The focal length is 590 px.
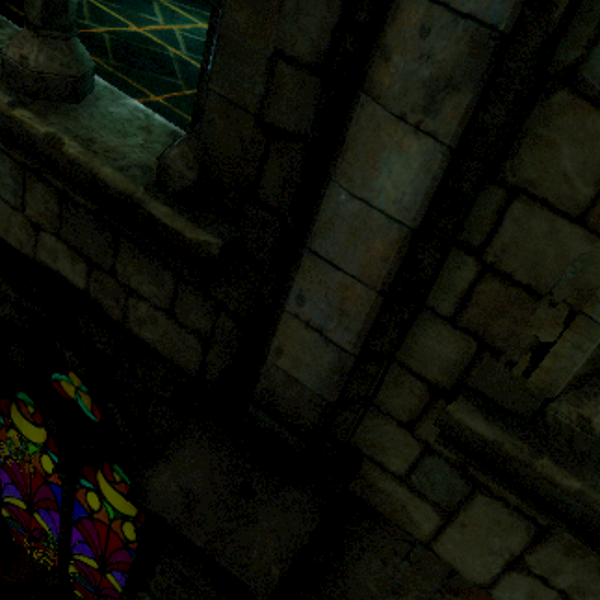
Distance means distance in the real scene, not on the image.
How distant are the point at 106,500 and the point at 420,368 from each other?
7056 millimetres

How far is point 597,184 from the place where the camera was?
176 cm

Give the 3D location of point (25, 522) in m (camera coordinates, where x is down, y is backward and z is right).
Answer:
(2.61, -6.98, -3.14)

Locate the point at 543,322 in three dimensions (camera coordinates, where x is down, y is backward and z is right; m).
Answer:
(0.08, -2.00, 0.85)

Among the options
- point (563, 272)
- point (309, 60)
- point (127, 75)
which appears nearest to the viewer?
point (563, 272)

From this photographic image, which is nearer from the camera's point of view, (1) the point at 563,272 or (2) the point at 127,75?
(1) the point at 563,272

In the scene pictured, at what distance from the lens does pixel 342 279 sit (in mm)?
2223

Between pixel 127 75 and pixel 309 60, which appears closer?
pixel 309 60

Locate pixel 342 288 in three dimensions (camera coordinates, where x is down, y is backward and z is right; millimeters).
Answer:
(-31, -2239, 171)

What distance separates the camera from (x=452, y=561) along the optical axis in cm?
267

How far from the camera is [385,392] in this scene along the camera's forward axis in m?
2.51

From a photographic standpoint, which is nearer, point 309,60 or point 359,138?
point 359,138

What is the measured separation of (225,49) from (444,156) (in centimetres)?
96

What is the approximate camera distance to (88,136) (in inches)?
112

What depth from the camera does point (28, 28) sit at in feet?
9.44

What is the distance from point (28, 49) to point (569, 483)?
9.56 feet

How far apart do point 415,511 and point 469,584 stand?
0.47m

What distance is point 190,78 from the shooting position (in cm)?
636

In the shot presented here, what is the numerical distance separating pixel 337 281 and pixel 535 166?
0.80 metres

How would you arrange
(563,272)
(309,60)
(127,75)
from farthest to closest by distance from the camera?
1. (127,75)
2. (309,60)
3. (563,272)

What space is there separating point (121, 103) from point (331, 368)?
1.80 m

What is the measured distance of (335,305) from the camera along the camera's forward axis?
7.51ft

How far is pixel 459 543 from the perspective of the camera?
8.53ft
